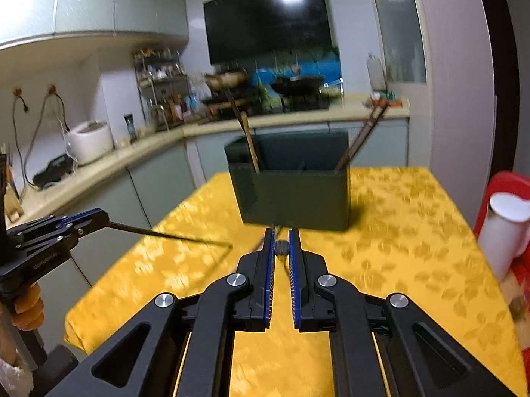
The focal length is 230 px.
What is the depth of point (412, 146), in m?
0.929
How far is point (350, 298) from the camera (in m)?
0.063
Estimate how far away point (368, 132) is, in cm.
29.0
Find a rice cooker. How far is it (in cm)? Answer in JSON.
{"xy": [89, 141], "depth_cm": 84.9}
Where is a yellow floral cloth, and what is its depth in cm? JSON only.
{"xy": [409, 242], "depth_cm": 32.4}
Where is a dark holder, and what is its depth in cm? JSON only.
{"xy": [297, 190], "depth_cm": 37.7}
